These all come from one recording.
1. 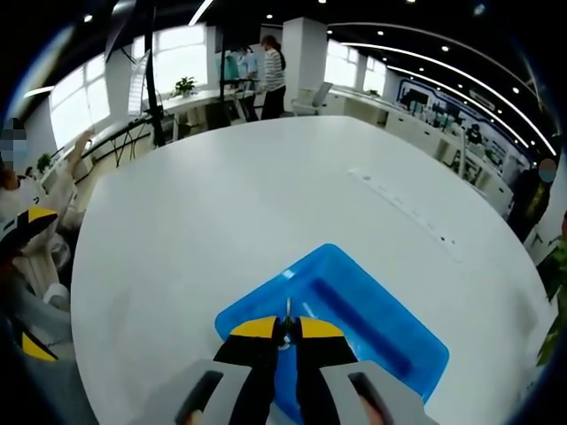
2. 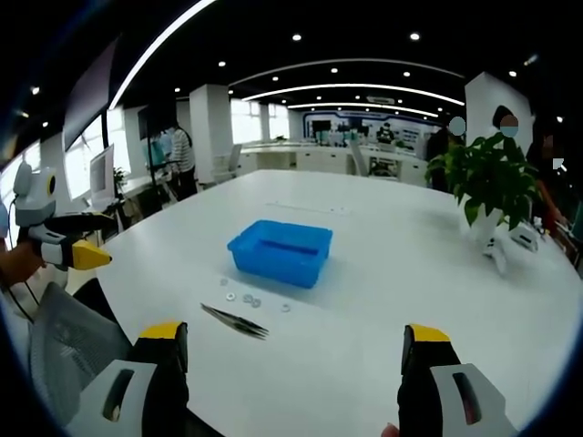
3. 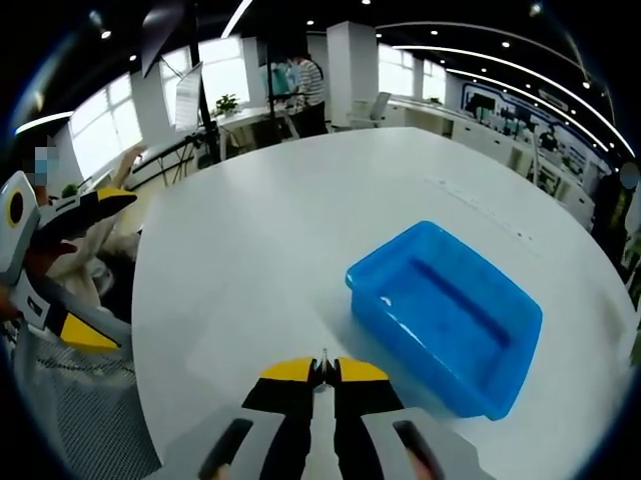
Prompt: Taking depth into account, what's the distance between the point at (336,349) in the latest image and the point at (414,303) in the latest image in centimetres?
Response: It comes to 8.9 cm.

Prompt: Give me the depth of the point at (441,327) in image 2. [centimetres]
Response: The depth is 20.2 cm.

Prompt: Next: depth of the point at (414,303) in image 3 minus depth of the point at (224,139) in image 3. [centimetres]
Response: Something like -135.7 cm.

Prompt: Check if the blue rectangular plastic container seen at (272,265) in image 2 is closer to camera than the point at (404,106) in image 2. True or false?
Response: True.

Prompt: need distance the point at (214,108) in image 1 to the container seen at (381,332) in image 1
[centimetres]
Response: approx 265.7 cm

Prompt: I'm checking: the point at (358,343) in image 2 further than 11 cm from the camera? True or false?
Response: True.

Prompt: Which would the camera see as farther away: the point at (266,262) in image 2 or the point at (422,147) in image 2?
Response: The point at (422,147) in image 2 is the more distant one.

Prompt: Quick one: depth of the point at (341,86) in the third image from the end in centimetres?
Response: Its depth is about 409.1 cm.

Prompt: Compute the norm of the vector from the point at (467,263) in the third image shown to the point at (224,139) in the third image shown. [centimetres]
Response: approx 201.8 cm

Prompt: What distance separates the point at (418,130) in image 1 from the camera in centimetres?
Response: Maybe 164.3 cm.

